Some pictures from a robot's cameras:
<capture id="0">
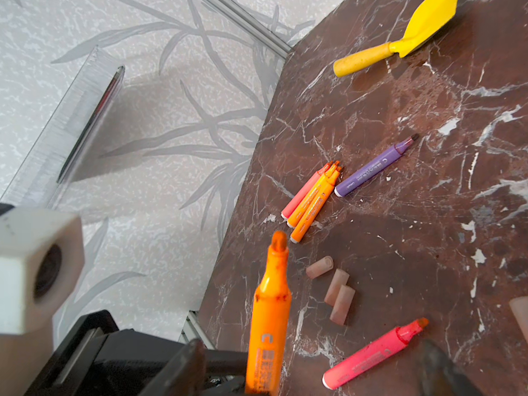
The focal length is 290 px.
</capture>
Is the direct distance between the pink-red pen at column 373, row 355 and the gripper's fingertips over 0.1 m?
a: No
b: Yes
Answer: b
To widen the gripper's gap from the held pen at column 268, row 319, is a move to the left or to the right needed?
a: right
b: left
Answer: a
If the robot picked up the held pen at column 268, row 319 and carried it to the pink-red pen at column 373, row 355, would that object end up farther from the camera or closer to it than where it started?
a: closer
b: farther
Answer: b
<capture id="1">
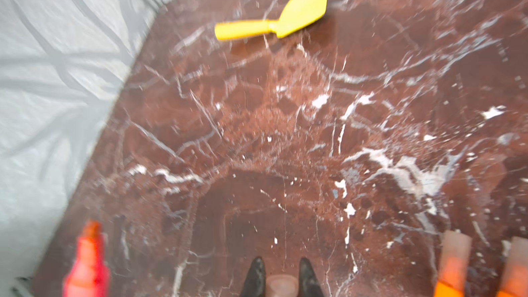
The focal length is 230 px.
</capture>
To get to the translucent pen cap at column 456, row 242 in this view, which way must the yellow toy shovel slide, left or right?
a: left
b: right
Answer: b
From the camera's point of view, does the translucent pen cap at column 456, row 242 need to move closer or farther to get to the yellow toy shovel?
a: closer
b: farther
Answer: b
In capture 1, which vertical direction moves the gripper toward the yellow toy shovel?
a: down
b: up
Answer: b
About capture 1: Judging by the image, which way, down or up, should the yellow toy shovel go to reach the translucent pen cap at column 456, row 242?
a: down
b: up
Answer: a
